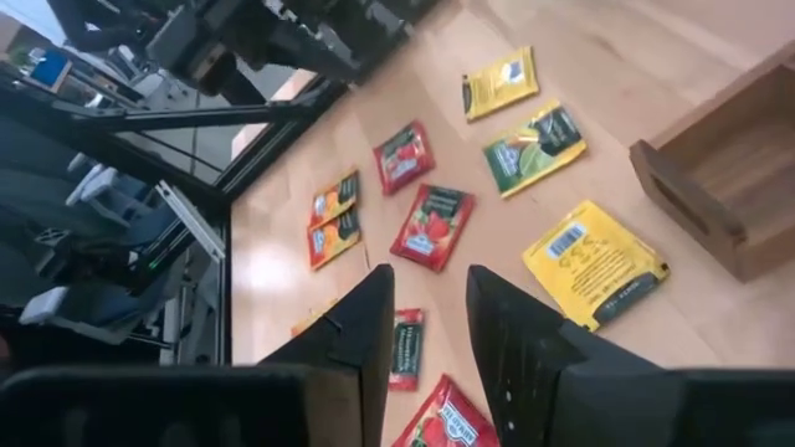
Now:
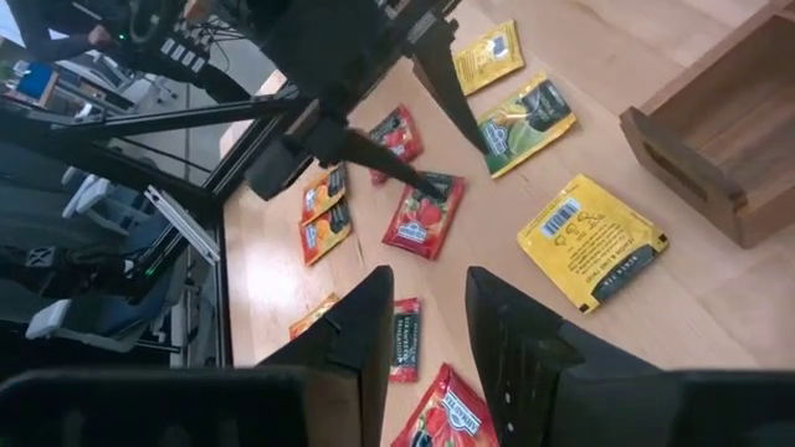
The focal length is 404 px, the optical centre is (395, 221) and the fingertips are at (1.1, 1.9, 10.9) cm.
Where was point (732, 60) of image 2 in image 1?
[738, 103]
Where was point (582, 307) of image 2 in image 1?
[583, 327]
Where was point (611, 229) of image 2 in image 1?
[615, 254]
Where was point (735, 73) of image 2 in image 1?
[742, 116]
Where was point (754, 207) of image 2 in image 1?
[753, 244]
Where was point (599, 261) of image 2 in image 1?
[601, 284]
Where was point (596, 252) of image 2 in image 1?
[599, 276]
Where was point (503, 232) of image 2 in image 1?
[509, 251]
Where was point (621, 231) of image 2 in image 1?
[624, 257]
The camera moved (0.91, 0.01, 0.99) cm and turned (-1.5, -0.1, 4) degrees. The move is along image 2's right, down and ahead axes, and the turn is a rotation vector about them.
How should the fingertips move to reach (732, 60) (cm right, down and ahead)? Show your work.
Same point in image 1: (738, 103)
Lens distortion: small
Without the rotation = (738, 103) rotated by (1.5, 0.1, -4) degrees = (733, 67)
Parallax in y = 67 - 60 = 7 px, too small to triangulate
Estimated depth: about 20.6 cm
Right of the camera: about 17.4 cm
Down from the camera: about -8.3 cm
Offset = (right, down, depth) - fingertips = (17.4, -8.3, 20.6) - (1.1, 1.9, 10.9) = (16.3, -10.2, 9.7) cm
If I closed now, would that point be between the fingertips? no
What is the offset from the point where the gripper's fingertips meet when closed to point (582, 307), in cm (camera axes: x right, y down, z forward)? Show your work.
Same point in image 1: (583, 327)
Lens distortion: small
Without the rotation = (583, 327) rotated by (1.5, 0.1, -4) degrees = (589, 303)
Parallax in x = 589 - 582 = 7 px, too small to triangulate
Estimated depth: about 24.2 cm
Right of the camera = (x - centre x) * depth / focal length = (582 - 395) * 24.2 / 404 = 11.2 cm
Down from the camera = (y - centre y) * depth / focal length = (307 - 221) * 24.2 / 404 = 5.2 cm
Offset = (right, down, depth) - fingertips = (11.2, 5.2, 24.2) - (1.1, 1.9, 10.9) = (10.1, 3.3, 13.3) cm
If I closed now, would that point be between the fingertips? no
